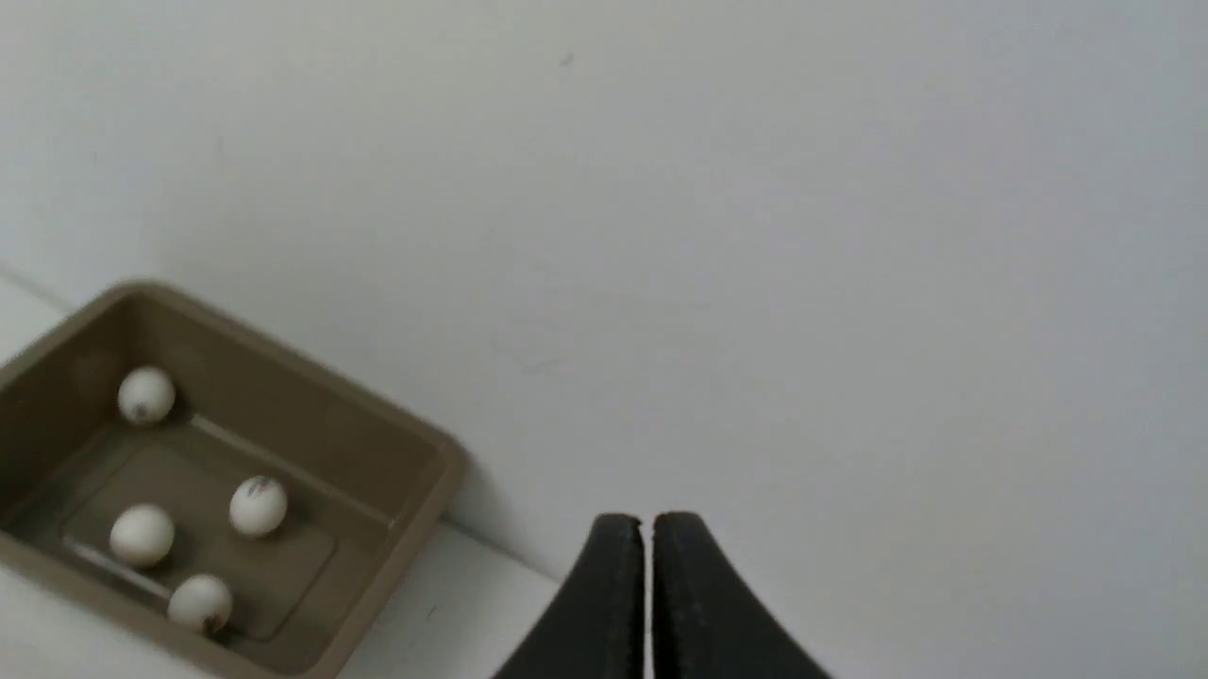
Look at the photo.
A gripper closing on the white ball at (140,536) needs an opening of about 1.4 in.
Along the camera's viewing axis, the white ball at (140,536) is 21.2 in out.
